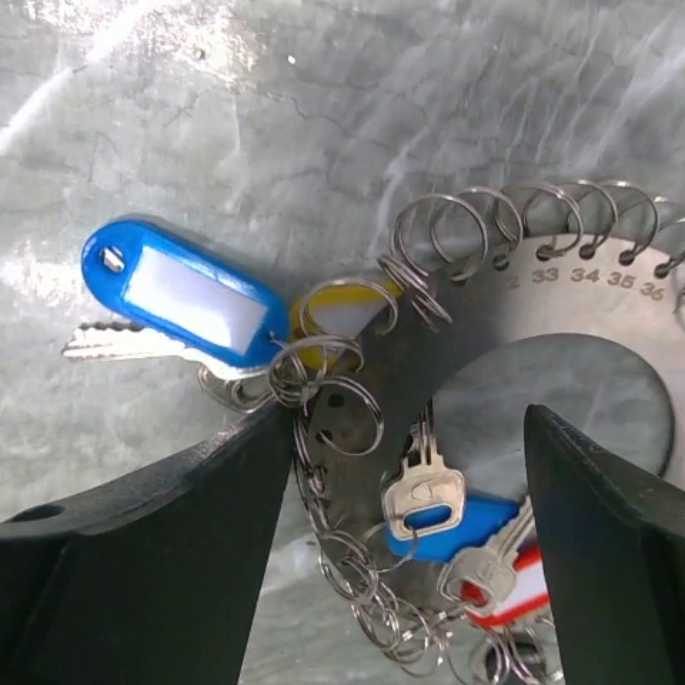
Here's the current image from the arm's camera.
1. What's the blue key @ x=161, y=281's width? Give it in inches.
~0.9 inches
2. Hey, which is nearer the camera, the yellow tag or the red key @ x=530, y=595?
the yellow tag
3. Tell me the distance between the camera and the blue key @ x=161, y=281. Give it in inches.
~5.1 inches
